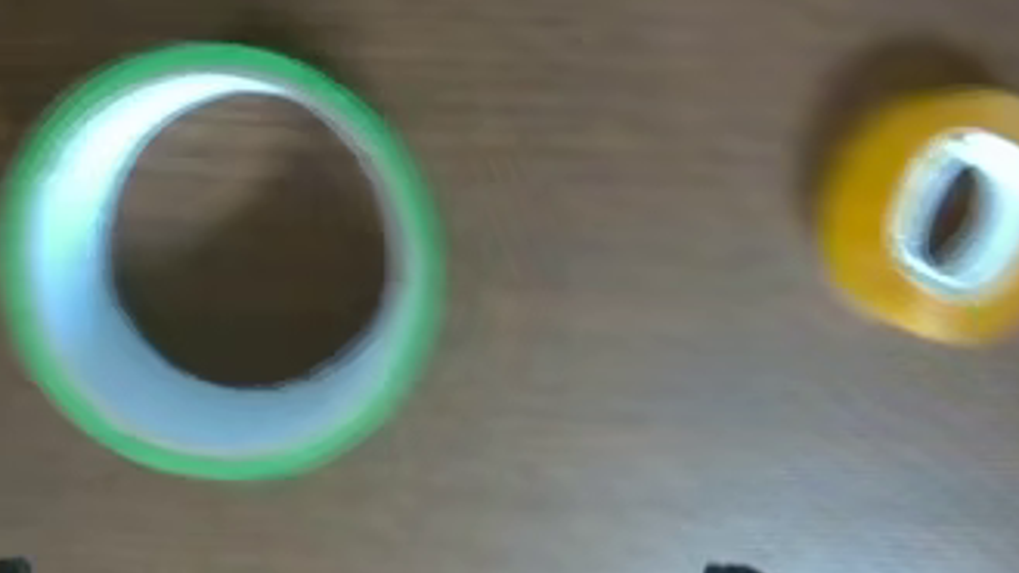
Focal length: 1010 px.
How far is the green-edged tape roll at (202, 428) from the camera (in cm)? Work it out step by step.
True size ≈ 8.9 cm
Opposite edges: (221, 44), (221, 478)
Apparent size = 478 − 44 = 434 px
Distance from the camera = focal length × true size / apparent size = 1010 × 8.9 / 434 = 20.7 cm
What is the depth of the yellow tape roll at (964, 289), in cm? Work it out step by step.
True size ≈ 5.9 cm
Opposite edges: (955, 91), (955, 342)
Apparent size = 342 − 91 = 251 px
Distance from the camera = focal length × true size / apparent size = 1010 × 5.9 / 251 = 23.7 cm
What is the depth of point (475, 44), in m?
0.249
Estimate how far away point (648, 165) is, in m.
0.251
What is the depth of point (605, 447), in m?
0.258
